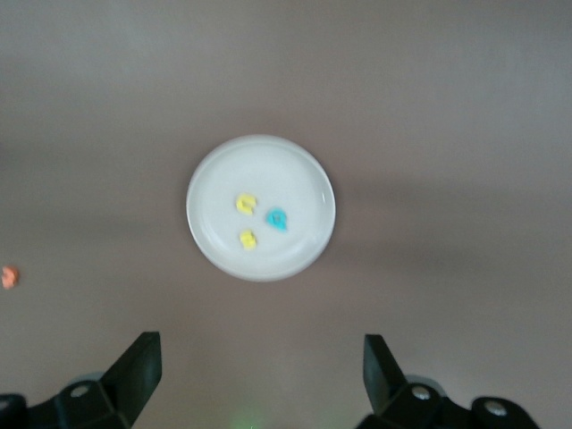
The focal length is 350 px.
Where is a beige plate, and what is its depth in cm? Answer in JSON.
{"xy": [210, 174], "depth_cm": 45.9}
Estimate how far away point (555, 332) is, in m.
0.557
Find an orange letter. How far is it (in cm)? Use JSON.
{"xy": [10, 277], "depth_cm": 51.3}
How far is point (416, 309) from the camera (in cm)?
54.2
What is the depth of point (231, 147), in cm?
44.4
